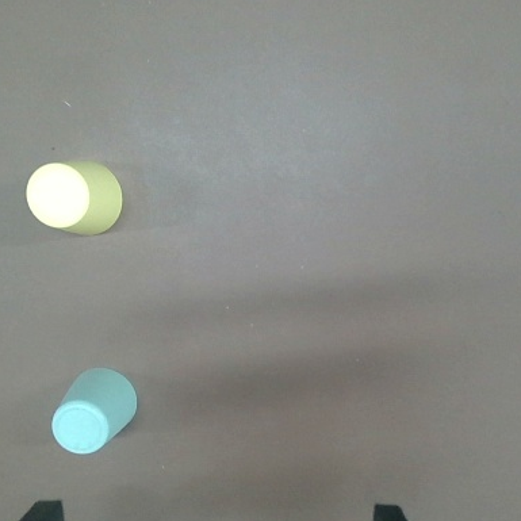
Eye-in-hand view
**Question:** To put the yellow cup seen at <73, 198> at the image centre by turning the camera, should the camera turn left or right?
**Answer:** left

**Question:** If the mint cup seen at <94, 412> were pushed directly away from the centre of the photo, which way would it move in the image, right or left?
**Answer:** left

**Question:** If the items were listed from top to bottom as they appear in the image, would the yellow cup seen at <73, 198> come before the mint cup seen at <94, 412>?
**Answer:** yes

